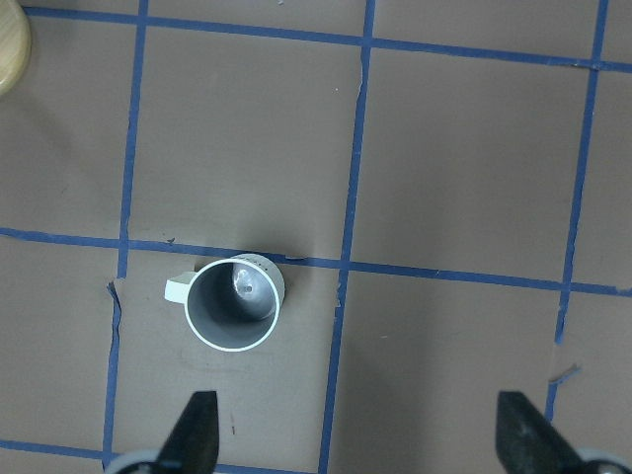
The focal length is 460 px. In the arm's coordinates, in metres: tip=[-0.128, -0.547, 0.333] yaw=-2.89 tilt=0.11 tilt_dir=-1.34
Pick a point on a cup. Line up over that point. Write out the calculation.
Cup: pixel (231, 298)
Going straight down, the gripper lands at: (332, 292)
Gap right in the image ≈ -0.110 m
Gap up in the image ≈ -0.005 m
Image right, in the arm's axes = (cos(yaw), sin(yaw)) = (cos(-2.89), sin(-2.89)) = (-0.969, -0.249)
Image up, in the arm's axes = (-sin(yaw), cos(yaw)) = (0.249, -0.969)
Move = gap right × image right + gap up × image up = -0.110 × (-0.969, -0.249) + (-0.005) × (0.249, -0.969) = (0.105, 0.032) m
Goal = tip + move = (-0.128, -0.547) + (0.105, 0.032) = (-0.023, -0.515) m
Length of the move = √(0.105² + 0.032²) = 0.110 m
Already lined up (within 0.02 m)? 0.110 ≥ 0.02, so no
